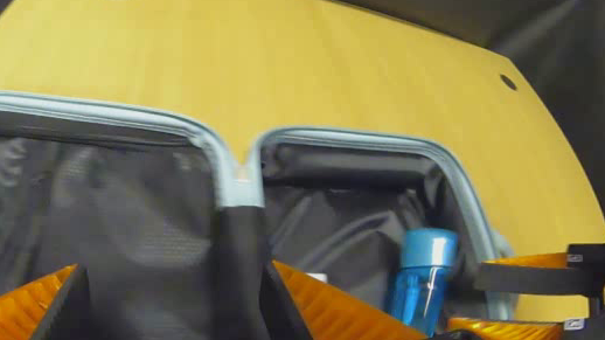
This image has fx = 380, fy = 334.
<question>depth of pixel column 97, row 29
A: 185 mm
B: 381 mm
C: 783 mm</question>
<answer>B</answer>
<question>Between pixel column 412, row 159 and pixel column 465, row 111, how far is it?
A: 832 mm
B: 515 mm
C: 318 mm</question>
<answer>C</answer>
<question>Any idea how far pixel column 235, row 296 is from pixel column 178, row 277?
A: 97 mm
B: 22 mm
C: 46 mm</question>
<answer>C</answer>
